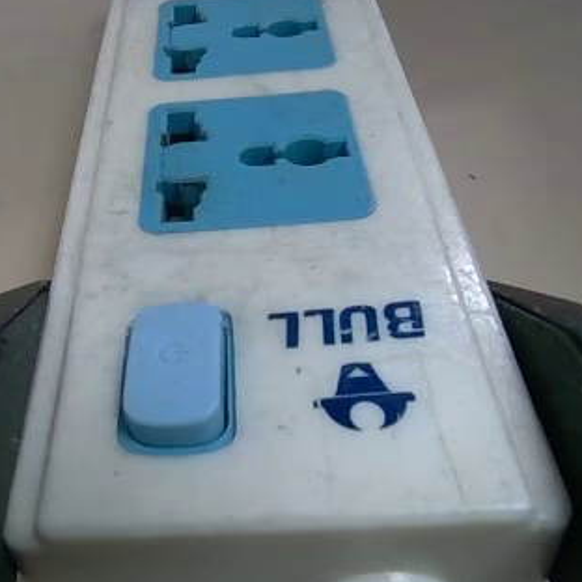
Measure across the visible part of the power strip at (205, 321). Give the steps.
Physical size ≈ 5.7 cm
Edges: (35, 385), (461, 226)
Size in the image = √((461 - 35)² + (385 - 226)²) = 455 px
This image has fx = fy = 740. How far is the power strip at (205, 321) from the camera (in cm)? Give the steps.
Depth = focal length · physical size / size in the image = 740 · 5.7 / 455 = 9.3 cm
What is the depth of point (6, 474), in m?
0.07
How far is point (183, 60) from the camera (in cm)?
14.2
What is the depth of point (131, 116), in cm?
12.4
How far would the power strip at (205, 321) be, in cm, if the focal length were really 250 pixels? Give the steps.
Depth = focal length · physical size / size in the image = 250 · 5.7 / 455 = 3.1 cm
